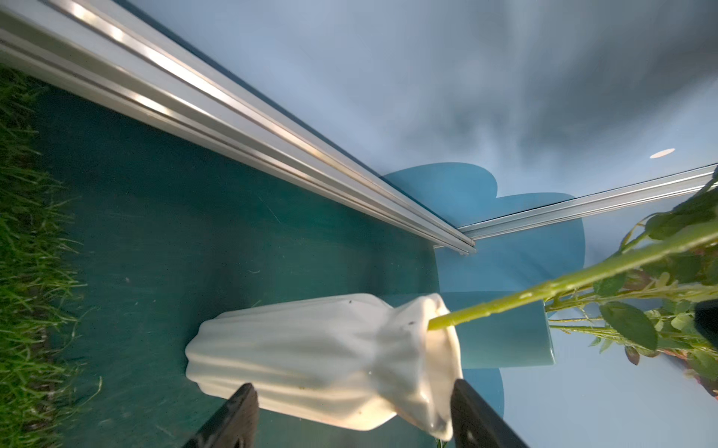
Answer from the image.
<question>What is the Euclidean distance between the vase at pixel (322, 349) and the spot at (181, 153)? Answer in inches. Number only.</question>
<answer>7.3</answer>
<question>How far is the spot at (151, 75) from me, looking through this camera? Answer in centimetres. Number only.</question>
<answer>12.1</answer>
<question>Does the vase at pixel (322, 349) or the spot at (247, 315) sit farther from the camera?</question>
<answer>spot at (247, 315)</answer>
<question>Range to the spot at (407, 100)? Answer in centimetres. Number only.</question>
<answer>21.4</answer>
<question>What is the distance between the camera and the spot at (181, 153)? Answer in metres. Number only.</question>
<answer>0.197</answer>
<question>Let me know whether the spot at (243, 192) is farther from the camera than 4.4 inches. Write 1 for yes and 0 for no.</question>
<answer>1</answer>
